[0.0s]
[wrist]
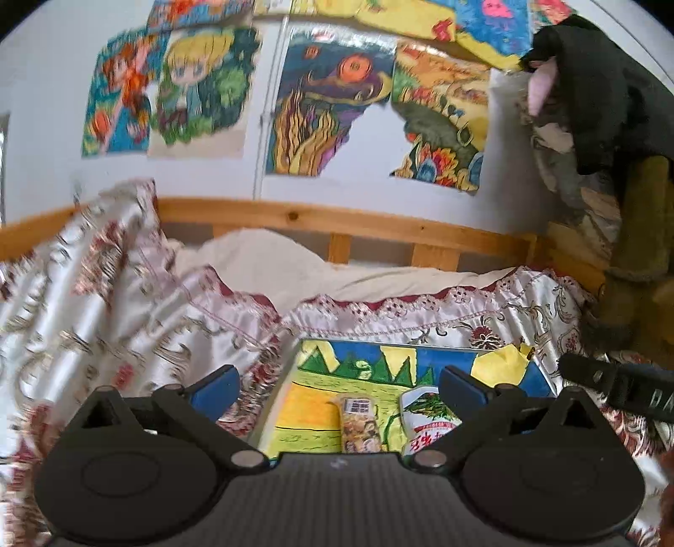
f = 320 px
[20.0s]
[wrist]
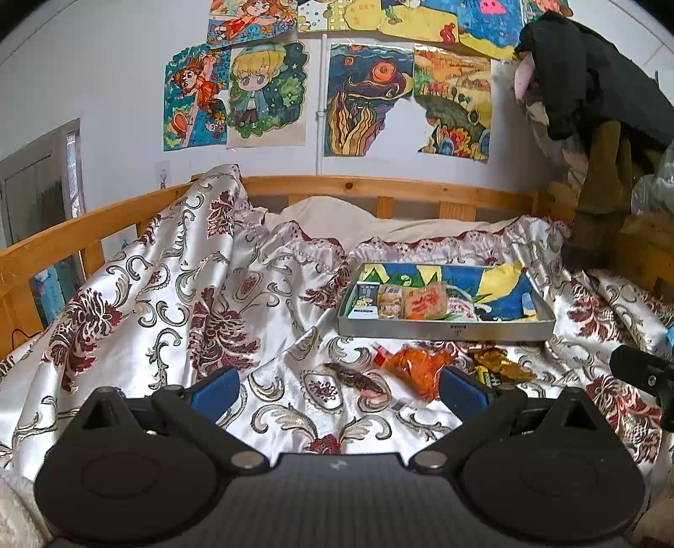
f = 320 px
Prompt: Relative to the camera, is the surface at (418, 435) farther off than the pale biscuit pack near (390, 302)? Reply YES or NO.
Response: NO.

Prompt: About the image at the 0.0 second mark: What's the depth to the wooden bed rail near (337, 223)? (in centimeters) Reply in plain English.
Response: Around 65.8 cm.

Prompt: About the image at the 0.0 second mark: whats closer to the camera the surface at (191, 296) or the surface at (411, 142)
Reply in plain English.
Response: the surface at (191, 296)

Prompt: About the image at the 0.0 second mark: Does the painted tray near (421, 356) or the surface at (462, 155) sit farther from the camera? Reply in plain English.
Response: Looks like the surface at (462, 155).

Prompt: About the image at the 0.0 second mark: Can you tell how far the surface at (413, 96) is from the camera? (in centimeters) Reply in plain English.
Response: About 62.1 cm.

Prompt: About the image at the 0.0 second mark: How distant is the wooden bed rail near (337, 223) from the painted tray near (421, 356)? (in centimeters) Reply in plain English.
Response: Around 34.4 cm.

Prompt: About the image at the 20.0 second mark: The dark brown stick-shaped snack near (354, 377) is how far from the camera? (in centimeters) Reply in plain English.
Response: It's 38.6 cm away.

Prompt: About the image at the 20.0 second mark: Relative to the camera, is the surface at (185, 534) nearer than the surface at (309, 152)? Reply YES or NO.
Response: YES.

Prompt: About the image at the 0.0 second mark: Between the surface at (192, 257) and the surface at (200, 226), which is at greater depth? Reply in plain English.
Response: The surface at (200, 226), by depth.

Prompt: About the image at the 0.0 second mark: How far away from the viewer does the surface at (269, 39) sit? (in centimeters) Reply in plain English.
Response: That's 54.3 cm.

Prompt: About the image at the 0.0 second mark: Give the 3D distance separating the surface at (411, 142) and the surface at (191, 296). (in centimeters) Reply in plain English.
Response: Straight line: 58.0 cm.

